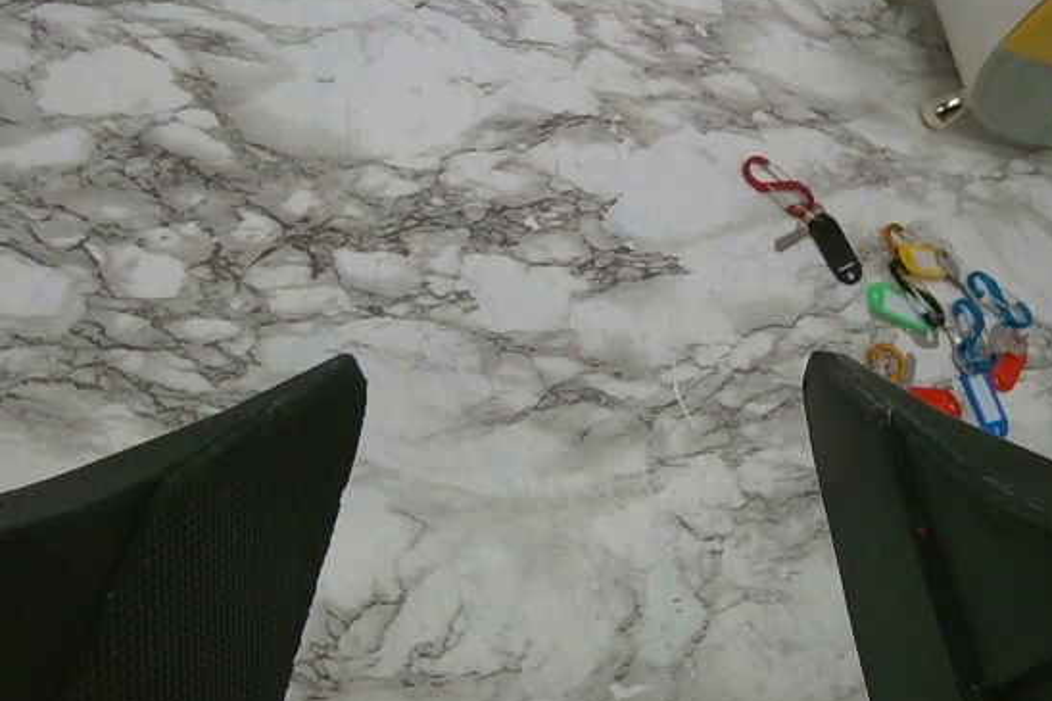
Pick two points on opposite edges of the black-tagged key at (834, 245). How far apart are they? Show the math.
True size ≈ 4.8 cm
Opposite edges: (816, 216), (856, 282)
Size in the image = √((856 - 816)² + (282 - 216)²) = 77 px
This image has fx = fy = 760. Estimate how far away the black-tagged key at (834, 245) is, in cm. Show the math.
Depth = focal length · true size / size in the image = 760 · 4.8 / 77 = 47.4 cm
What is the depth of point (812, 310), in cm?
44.4
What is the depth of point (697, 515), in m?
0.363
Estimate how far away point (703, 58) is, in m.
0.497
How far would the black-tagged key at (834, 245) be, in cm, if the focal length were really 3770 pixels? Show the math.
Depth = focal length · true size / size in the image = 3770 · 4.8 / 77 = 235.0 cm
